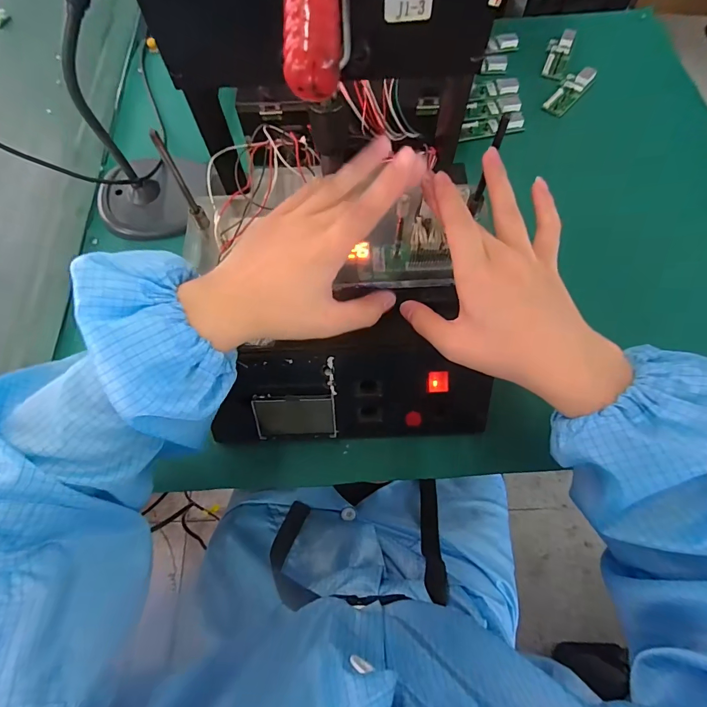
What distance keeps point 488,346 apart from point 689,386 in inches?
4.25

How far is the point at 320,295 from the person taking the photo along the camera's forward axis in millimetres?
247

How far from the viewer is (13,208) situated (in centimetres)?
50.6

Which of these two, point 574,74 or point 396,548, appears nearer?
point 396,548

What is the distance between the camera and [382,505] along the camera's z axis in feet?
1.84

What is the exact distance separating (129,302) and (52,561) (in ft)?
0.50

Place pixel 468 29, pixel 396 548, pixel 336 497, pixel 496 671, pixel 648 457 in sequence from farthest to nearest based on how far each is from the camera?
pixel 336 497
pixel 396 548
pixel 496 671
pixel 468 29
pixel 648 457

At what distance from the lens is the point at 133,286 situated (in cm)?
22.2

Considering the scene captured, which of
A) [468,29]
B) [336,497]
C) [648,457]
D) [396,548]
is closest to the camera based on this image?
[648,457]

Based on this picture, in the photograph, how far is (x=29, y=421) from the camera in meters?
0.23

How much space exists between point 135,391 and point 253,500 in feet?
1.30

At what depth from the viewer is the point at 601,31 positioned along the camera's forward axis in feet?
1.97

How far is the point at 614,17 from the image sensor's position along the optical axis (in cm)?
62.4

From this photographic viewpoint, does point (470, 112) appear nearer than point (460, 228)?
No

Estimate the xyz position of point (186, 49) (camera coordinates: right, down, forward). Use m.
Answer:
(-0.103, -0.187, 0.245)

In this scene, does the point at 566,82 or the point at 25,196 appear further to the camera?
the point at 566,82

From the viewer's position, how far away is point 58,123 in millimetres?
558

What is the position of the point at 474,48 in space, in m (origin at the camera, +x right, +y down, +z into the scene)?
(0.074, -0.186, 0.243)

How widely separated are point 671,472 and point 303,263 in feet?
0.75

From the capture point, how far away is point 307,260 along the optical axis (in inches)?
9.41

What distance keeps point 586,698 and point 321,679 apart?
15.6cm

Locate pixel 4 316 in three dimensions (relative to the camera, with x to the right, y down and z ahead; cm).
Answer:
(-42.5, -4.4, 47.8)

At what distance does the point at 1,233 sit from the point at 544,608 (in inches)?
49.00
